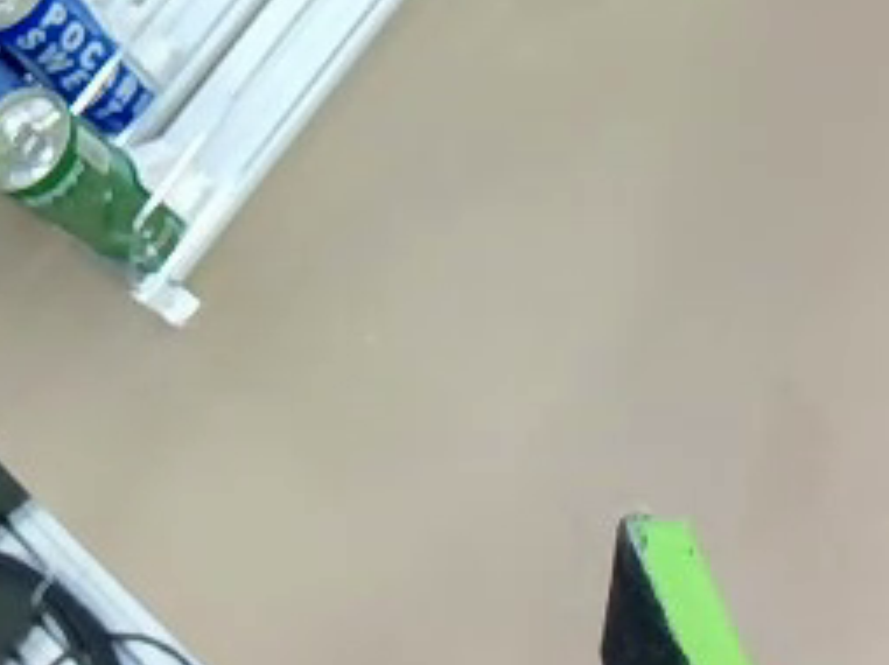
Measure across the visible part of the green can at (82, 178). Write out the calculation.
Real size: about 4.7 cm
Edges: (49, 219), (111, 144)
Size in pixels = sqrt((111 - 49)^2 + (219 - 144)^2) = 97 px
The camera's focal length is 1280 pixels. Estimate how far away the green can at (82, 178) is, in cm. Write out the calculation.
Depth = focal length * real size / size in pixels = 1280 * 4.7 / 97 = 62.0 cm
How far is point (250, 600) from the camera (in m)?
0.610
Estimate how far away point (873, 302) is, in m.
0.560
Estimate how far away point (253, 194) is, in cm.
69.8
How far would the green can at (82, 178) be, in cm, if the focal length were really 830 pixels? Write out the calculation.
Depth = focal length * real size / size in pixels = 830 * 4.7 / 97 = 40.2 cm
